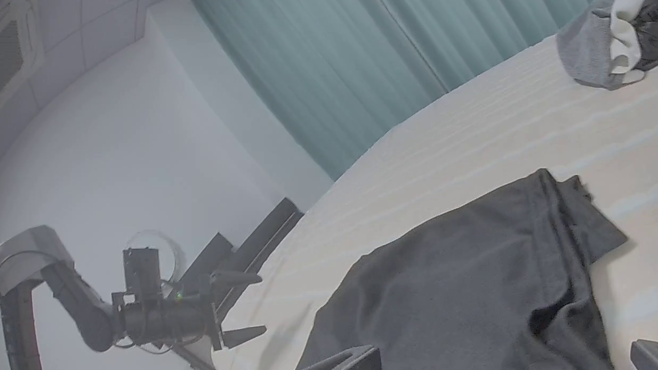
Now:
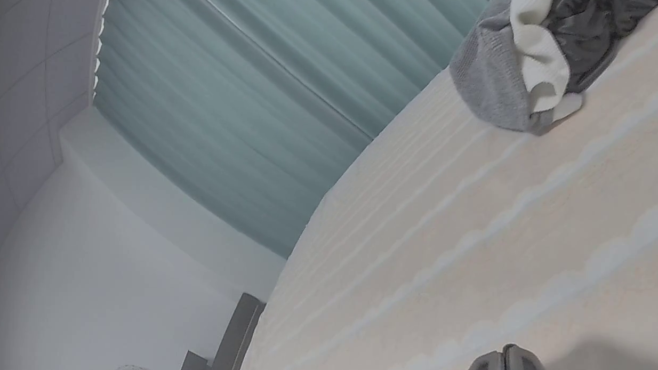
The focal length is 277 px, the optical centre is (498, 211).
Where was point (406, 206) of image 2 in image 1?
[497, 124]
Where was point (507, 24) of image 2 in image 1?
[608, 16]
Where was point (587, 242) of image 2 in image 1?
[628, 131]
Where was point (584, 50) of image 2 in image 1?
[653, 46]
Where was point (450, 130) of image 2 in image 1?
[540, 85]
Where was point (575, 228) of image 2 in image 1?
[623, 126]
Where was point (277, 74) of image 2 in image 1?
[378, 12]
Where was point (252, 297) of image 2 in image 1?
[292, 204]
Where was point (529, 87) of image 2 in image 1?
[613, 56]
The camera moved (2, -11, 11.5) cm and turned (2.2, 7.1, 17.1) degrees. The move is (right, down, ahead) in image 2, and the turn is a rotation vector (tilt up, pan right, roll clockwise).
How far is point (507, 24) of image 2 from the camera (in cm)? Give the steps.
In image 1: (608, 16)
Lens distortion: too large to triangulate
Depth ≈ 20.6 cm
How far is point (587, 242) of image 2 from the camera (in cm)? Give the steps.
In image 1: (628, 131)
Lens distortion: too large to triangulate
Depth ≈ 14.1 cm
